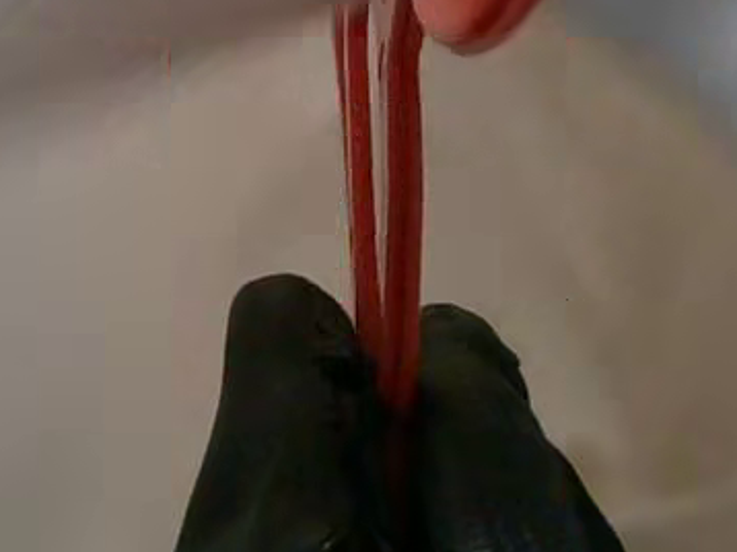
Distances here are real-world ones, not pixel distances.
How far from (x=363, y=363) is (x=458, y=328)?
13 millimetres

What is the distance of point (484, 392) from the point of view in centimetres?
7.4

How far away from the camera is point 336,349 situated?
0.07m

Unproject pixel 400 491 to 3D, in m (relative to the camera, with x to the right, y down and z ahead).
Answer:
(0.003, 0.017, 0.068)

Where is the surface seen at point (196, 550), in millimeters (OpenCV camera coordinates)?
(-13, 20, 61)

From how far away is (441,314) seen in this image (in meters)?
0.09

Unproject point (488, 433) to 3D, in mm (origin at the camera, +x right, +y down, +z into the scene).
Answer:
(10, 13, 69)

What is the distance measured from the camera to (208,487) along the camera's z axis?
64 mm

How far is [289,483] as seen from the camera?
0.06 m

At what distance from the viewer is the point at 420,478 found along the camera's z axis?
0.07m

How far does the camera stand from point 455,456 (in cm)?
6.7

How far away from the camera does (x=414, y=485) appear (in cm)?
6.7

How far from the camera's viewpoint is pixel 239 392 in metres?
0.07
